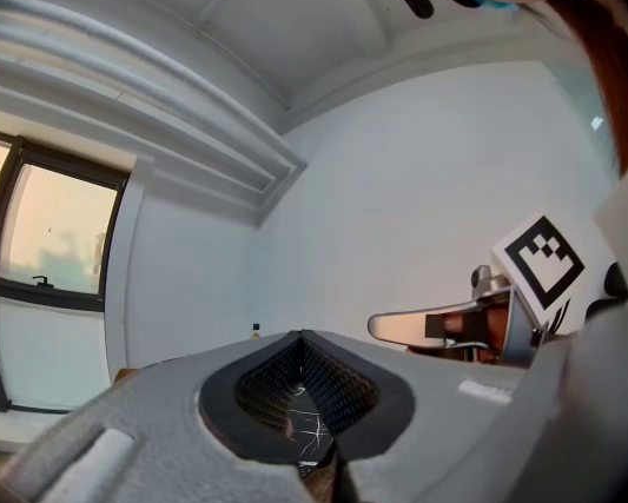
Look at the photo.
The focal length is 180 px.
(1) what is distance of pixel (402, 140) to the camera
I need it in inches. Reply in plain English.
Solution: Around 37.1 inches.
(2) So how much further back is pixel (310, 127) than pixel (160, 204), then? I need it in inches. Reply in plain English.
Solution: Close to 21.7 inches.
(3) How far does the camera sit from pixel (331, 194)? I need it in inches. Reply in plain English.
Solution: 46.4 inches.
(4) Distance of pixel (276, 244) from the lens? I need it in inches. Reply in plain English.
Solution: Pixel (276, 244) sits about 55.0 inches away.
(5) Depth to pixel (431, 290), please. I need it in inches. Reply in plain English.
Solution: About 30.0 inches.
